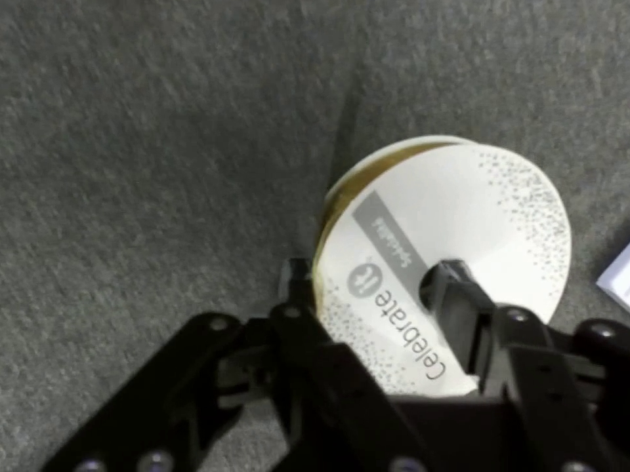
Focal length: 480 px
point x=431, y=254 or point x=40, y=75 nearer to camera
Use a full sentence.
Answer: Comparing point x=431, y=254 and point x=40, y=75, the smaller distance from the camera belongs to point x=40, y=75.
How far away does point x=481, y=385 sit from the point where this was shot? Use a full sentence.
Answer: Point x=481, y=385 sits 13.5 centimeters from the camera.
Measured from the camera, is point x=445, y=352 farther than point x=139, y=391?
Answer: Yes.
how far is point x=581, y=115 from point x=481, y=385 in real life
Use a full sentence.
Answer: distance from point x=481, y=385 to point x=581, y=115 is roughly 11.9 centimeters
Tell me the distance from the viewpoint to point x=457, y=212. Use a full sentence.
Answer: The picture puts point x=457, y=212 at a depth of 16.3 centimeters.
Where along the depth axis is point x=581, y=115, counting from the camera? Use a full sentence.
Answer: Looking through the camera, point x=581, y=115 is about 19.2 centimeters away.
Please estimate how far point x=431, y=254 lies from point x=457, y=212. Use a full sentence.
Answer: Point x=431, y=254 and point x=457, y=212 are 1.7 centimeters apart.
